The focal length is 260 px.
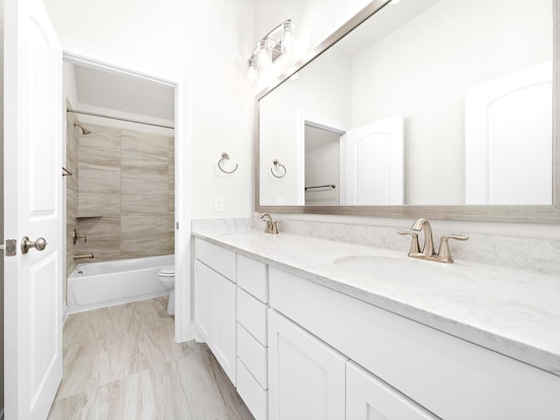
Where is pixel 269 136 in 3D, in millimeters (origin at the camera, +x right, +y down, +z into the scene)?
(-79, -560, 2005)

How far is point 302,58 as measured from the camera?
1.67m

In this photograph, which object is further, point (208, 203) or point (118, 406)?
point (208, 203)

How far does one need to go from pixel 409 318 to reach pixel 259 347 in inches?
27.1

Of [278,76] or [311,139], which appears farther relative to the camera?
[278,76]

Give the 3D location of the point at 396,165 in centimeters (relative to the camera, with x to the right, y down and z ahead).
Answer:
(51, -20, 115)

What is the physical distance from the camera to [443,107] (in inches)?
38.3

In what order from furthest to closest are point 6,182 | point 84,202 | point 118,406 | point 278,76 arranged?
point 84,202 > point 278,76 > point 118,406 > point 6,182

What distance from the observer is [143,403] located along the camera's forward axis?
4.27 ft

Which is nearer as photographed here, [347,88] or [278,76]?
[347,88]

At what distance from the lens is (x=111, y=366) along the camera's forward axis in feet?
5.25

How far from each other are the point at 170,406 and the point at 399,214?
4.60 ft

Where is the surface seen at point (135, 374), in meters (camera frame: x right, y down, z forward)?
(-0.82, 0.94, 1.52)

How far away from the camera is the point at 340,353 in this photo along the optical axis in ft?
2.21

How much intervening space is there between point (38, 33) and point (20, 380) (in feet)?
4.42

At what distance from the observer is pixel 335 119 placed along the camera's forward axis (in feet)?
4.75

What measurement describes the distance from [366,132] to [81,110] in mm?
3260

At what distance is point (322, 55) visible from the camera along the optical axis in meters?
1.54

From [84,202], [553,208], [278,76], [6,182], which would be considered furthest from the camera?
[84,202]

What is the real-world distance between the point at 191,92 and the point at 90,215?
2.06 meters

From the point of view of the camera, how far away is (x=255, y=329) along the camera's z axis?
1.05 m

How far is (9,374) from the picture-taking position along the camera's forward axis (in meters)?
0.90

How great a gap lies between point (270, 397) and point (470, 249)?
0.88 meters
